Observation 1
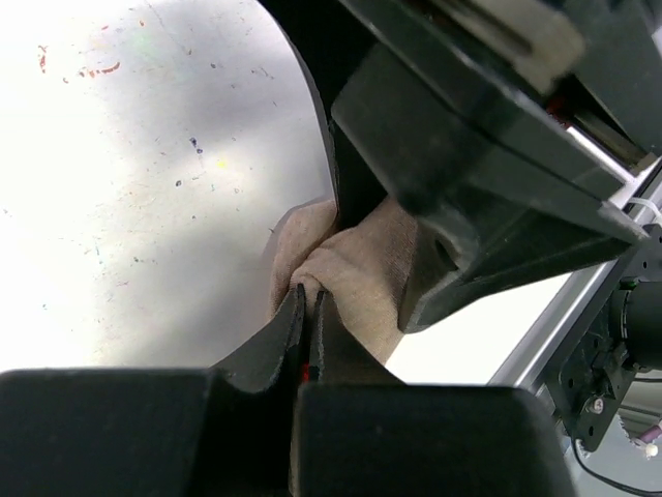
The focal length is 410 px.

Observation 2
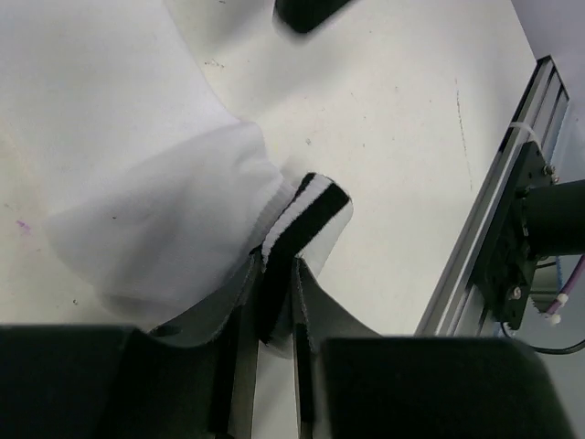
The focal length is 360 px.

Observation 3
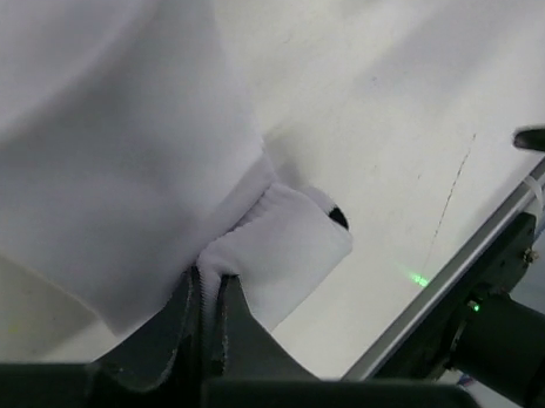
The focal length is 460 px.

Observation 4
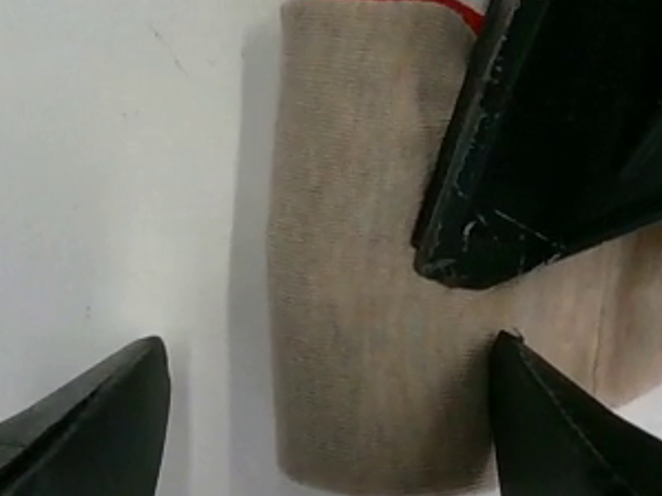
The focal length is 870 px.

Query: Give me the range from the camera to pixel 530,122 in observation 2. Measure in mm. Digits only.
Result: 409
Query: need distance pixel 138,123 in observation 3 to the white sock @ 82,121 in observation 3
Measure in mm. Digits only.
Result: 16
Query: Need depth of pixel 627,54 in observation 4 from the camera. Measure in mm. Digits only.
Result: 108
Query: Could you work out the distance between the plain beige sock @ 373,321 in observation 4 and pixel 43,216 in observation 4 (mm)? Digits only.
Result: 65
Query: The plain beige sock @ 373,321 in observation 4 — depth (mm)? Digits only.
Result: 143
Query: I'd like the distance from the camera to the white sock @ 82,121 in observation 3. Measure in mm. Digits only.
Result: 117
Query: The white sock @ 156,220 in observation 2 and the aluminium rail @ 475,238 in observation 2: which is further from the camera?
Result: aluminium rail
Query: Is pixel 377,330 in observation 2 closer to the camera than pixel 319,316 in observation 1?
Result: no
